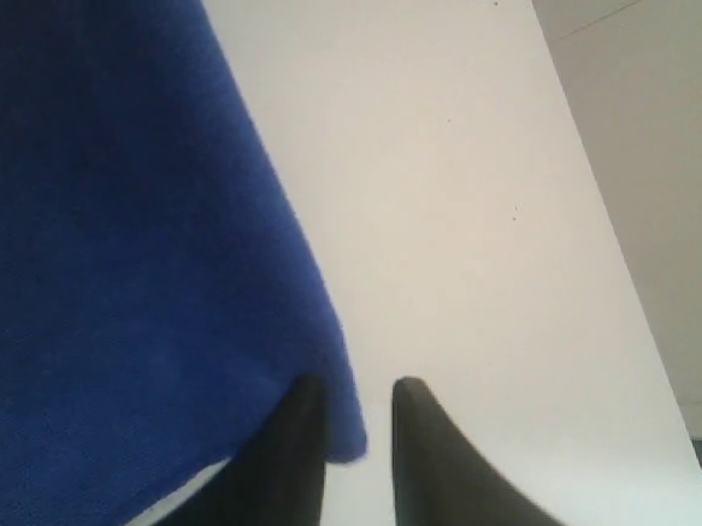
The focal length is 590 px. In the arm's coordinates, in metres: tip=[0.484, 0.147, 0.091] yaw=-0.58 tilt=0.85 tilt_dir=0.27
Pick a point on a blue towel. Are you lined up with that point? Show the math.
Blue towel: at (152, 306)
Spot straight below the gripper: (208, 414)
Offset right in the image ≈ -0.018 m
Offset up in the image ≈ 0.030 m
Image right, in the arm's axes = (cos(yaw), sin(yaw)) = (cos(-0.58), sin(-0.58)) = (0.836, -0.548)
Image up, in the arm's axes = (-sin(yaw), cos(yaw)) = (0.548, 0.836)
Move = offset right × image right + offset up × image up = -0.018 × (0.836, -0.548) + 0.030 × (0.548, 0.836) = (0.001, 0.035) m
Target = tip + move = (0.484, 0.147) + (0.001, 0.035) = (0.485, 0.182) m
Distance to move = √(0.001² + 0.035²) = 0.035 m
Lined up (within 0.02 m)? 0.035 ≥ 0.02, so no
